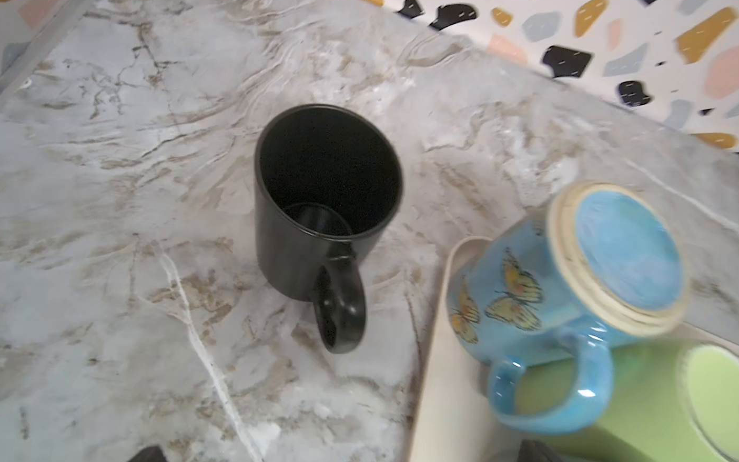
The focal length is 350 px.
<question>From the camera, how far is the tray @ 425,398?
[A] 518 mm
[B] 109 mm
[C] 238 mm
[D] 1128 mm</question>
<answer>[C] 238 mm</answer>
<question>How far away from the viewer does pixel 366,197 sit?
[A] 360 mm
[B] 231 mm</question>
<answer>[B] 231 mm</answer>
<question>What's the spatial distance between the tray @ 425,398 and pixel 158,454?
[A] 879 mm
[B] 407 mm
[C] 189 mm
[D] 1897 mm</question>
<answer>[C] 189 mm</answer>
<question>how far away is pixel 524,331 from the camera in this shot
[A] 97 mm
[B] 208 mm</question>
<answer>[B] 208 mm</answer>
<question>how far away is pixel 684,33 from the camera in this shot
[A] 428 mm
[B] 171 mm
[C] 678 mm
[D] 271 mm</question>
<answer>[A] 428 mm</answer>
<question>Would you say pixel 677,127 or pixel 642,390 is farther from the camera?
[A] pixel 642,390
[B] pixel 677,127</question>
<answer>[B] pixel 677,127</answer>
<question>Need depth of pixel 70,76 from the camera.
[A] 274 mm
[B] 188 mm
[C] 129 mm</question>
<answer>[A] 274 mm</answer>
